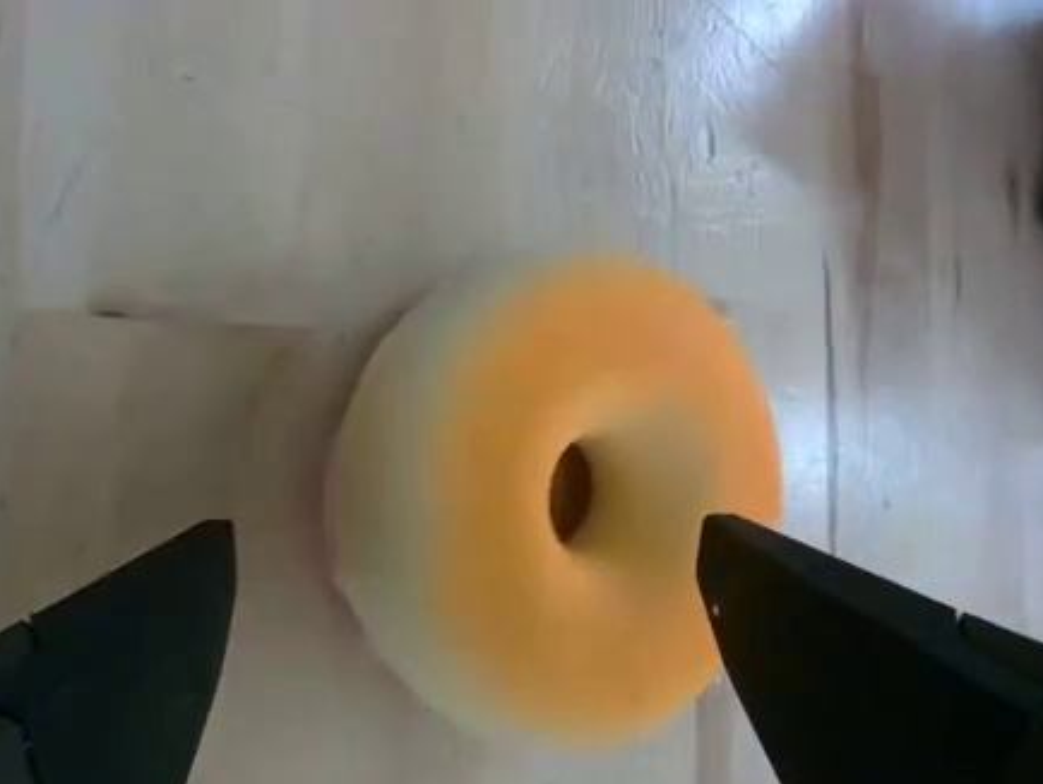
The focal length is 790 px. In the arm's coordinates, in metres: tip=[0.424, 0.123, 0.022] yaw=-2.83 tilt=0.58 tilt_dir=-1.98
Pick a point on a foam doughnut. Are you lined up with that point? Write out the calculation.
Foam doughnut: pixel (553, 431)
Where the gripper would land: (478, 561)
Error right in the image ≈ 0.015 m
Error up in the image ≈ 0.019 m
Image right, in the arm's axes = (cos(yaw), sin(yaw)) = (cos(-2.83), sin(-2.83)) = (-0.952, -0.307)
Image up, in the arm's axes = (-sin(yaw), cos(yaw)) = (0.307, -0.952)
Move = error right × image right + error up × image up = 0.015 × (-0.952, -0.307) + 0.019 × (0.307, -0.952) = (-0.008, -0.023) m
Goal = tip + move = (0.424, 0.123) + (-0.008, -0.023) = (0.416, 0.100) m
Distance to move = √((-0.008)² + (-0.023)²) = 0.024 m
Lined up (within 0.02 m)? 0.024 ≥ 0.02, so no
